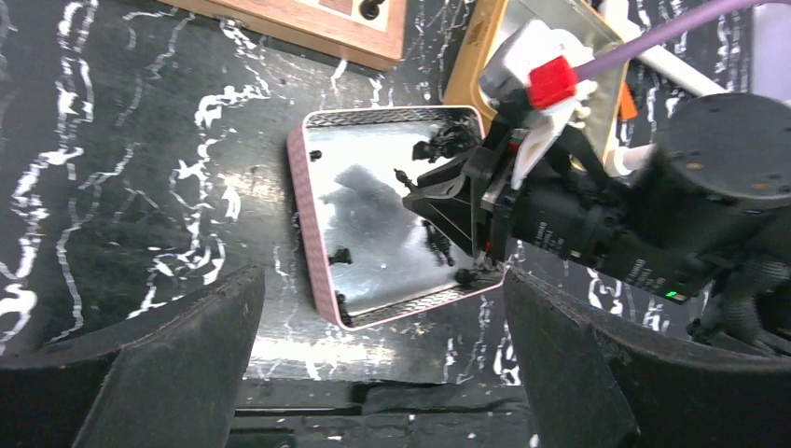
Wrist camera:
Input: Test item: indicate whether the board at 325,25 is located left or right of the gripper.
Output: Left
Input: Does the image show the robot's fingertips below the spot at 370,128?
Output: Yes
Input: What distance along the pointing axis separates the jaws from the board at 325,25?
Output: 26.5 cm
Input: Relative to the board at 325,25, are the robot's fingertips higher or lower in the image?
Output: Lower
